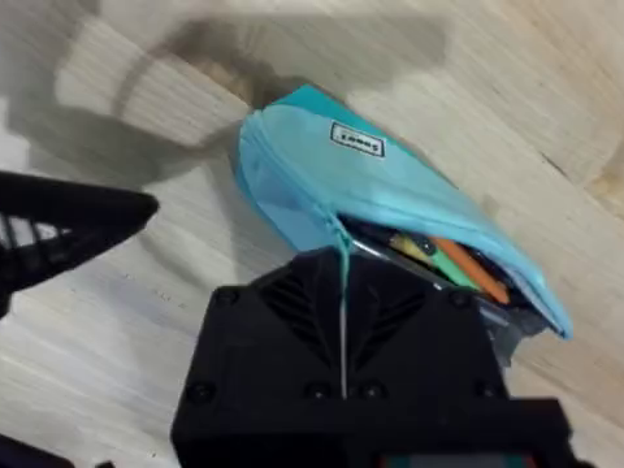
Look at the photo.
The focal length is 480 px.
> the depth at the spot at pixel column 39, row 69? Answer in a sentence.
The spot at pixel column 39, row 69 is at a depth of 276 mm.
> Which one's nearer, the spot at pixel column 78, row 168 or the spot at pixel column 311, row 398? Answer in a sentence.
Of the spot at pixel column 78, row 168 and the spot at pixel column 311, row 398, nearest the camera position is the spot at pixel column 311, row 398.
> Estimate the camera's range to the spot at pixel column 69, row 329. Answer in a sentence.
Relative to the camera, the spot at pixel column 69, row 329 sits at a depth of 327 mm.
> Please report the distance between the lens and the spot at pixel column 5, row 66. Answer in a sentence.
The estimated depth of the spot at pixel column 5, row 66 from the camera is 274 mm.
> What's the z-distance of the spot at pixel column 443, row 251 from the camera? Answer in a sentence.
The estimated depth of the spot at pixel column 443, row 251 from the camera is 277 mm.
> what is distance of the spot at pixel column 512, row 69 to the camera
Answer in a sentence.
From the lens, the spot at pixel column 512, row 69 is about 303 mm away.
